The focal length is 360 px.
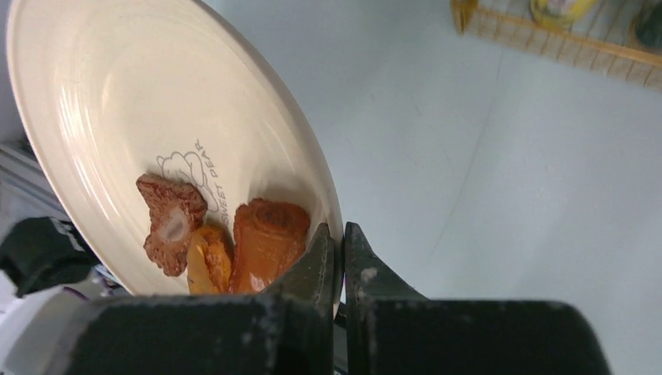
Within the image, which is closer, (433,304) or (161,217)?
(433,304)

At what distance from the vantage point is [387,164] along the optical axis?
39.8cm

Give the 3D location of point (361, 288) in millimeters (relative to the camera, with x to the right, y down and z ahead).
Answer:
(7, 22, 79)

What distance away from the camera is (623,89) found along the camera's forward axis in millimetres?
307

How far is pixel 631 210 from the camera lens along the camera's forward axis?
0.319m

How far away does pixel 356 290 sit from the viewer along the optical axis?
3.06 inches

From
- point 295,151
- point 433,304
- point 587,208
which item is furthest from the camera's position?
point 587,208

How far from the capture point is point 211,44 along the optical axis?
0.137m

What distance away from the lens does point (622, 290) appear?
0.333 meters

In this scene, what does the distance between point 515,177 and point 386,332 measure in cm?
36.7

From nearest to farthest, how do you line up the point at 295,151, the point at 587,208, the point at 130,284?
1. the point at 295,151
2. the point at 130,284
3. the point at 587,208

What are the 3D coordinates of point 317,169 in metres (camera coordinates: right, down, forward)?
(-0.004, -0.006, 0.117)

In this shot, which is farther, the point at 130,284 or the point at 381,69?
the point at 381,69

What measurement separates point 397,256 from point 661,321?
25.3cm

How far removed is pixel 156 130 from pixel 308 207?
0.093 meters

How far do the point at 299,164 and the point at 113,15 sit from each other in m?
0.101

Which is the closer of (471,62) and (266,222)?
(266,222)

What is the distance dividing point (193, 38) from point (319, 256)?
0.100 m

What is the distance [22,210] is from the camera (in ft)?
2.158

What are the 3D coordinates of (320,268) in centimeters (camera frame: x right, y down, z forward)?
(-0.3, 2.1, 9.3)

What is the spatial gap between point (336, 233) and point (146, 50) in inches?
4.60

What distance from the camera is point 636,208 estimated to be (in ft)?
1.042

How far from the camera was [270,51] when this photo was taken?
0.427 m
